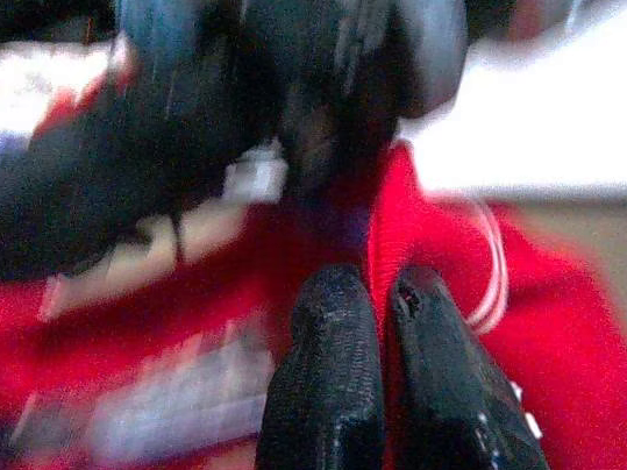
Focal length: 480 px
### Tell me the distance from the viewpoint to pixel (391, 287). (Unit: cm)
8.0 centimetres

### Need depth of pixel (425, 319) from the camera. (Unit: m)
0.070 metres

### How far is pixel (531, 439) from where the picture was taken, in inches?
2.3 inches

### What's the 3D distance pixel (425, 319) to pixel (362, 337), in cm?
1.0 centimetres

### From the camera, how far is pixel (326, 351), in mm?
64 millimetres

